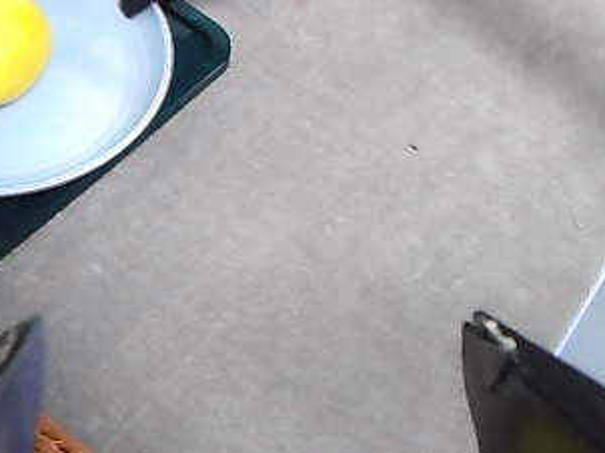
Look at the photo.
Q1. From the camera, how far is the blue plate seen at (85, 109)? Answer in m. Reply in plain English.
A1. The estimated depth of the blue plate seen at (85, 109) from the camera is 0.517m.

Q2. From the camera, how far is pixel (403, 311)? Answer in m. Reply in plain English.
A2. Pixel (403, 311) appears at a camera distance of 0.485m.

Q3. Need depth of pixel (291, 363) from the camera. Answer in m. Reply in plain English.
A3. From the look of it, pixel (291, 363) is 0.460m from the camera.

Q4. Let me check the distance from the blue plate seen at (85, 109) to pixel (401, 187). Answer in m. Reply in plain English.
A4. The distance of the blue plate seen at (85, 109) from pixel (401, 187) is about 0.188m.

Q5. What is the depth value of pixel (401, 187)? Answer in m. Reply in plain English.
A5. Relative to the camera, pixel (401, 187) sits at a depth of 0.528m.

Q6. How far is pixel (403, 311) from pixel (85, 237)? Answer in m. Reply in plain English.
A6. The Euclidean distance from pixel (403, 311) to pixel (85, 237) measures 0.173m.

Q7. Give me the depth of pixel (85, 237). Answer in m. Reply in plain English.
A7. The distance from the camera to pixel (85, 237) is 0.480m.

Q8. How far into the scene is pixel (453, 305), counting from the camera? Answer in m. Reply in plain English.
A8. The distance between the lens and pixel (453, 305) is 0.492m.

